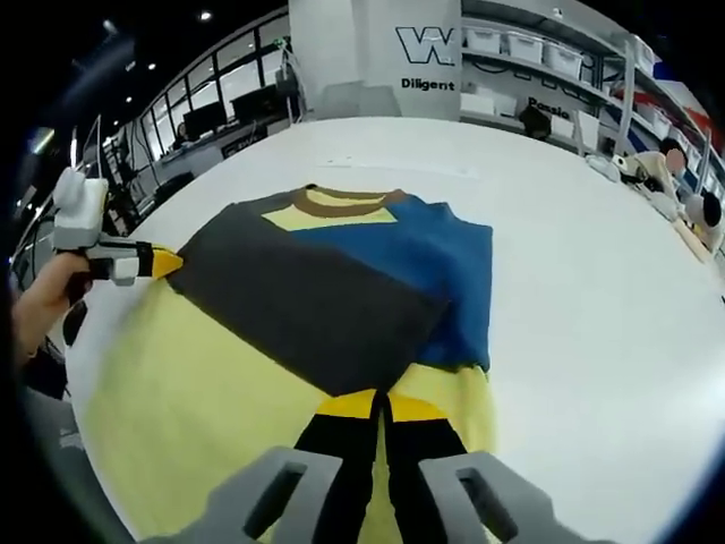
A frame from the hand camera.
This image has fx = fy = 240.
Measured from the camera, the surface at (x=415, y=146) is 42.9cm away.
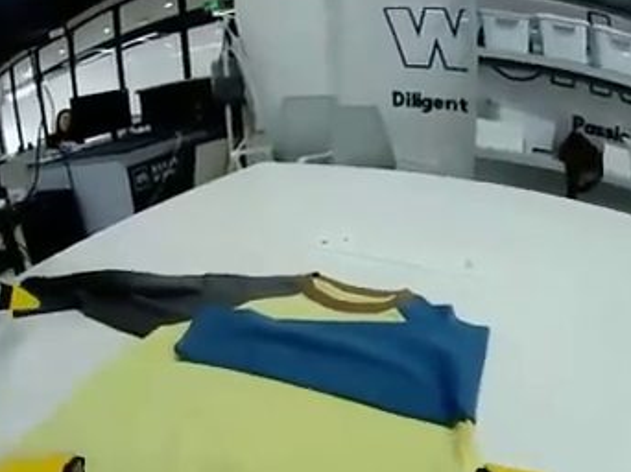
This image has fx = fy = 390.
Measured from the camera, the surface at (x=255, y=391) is 30.7cm away.
